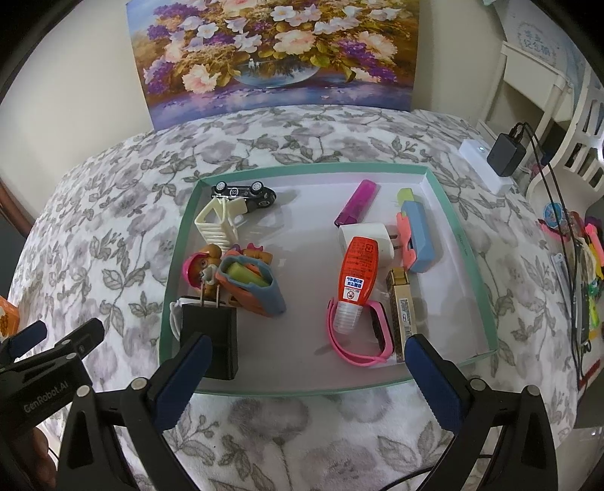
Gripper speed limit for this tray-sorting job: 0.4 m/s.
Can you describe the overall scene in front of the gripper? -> A shallow tray holding a mix of small items, including a toy car, a power adapter and a red-orange bottle, sits on a surface covered with a grey and white floral cloth. A colourful flower painting stands behind it, and black robotic gripper parts are visible at the bottom. White chairs and some cluttered items are on the right.
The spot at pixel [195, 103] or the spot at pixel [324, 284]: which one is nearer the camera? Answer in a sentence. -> That's the spot at pixel [324, 284].
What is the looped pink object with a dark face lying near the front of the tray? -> A wristband or watch
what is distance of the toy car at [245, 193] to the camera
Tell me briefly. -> Roughly 23.2 cm from the viewpoint.
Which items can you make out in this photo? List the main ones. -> Toy car, coiled white cable, black power adapter, glue bottle, pink wristband, tray, floral cloth, flower painting
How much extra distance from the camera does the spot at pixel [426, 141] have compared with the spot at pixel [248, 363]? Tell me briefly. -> Around 15.0 cm, I think.
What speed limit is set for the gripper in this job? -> 0.4 m/s
